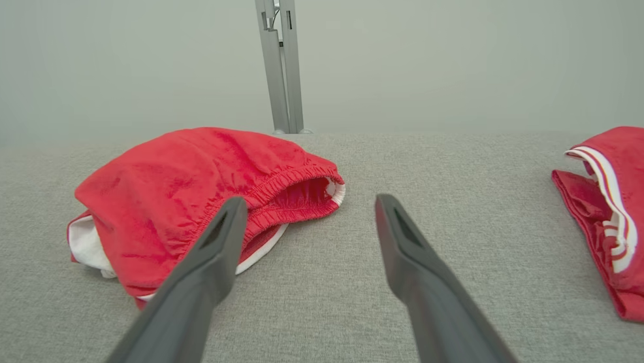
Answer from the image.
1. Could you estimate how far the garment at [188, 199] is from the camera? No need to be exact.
9 in.
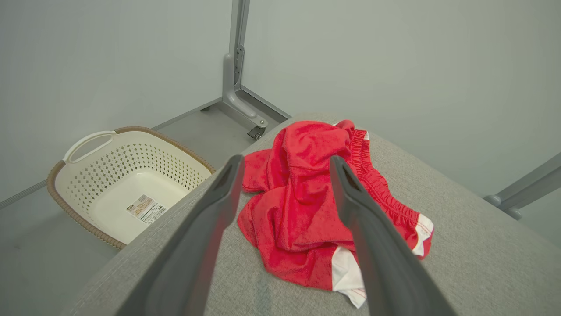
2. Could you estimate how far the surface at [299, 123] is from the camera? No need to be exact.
11 in.
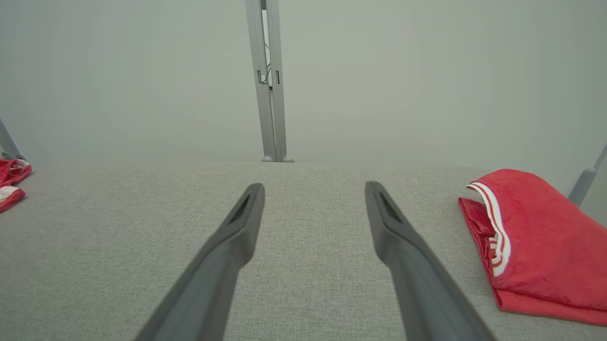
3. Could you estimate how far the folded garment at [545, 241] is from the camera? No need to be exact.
10 in.
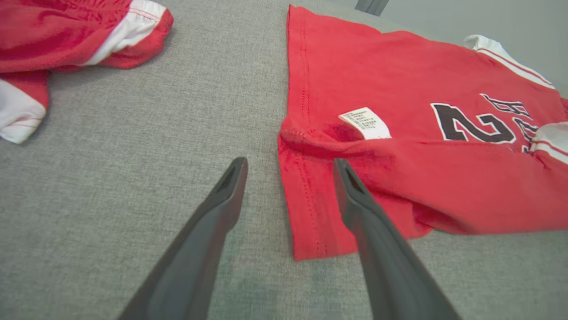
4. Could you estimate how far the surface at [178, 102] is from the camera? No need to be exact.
6 in.
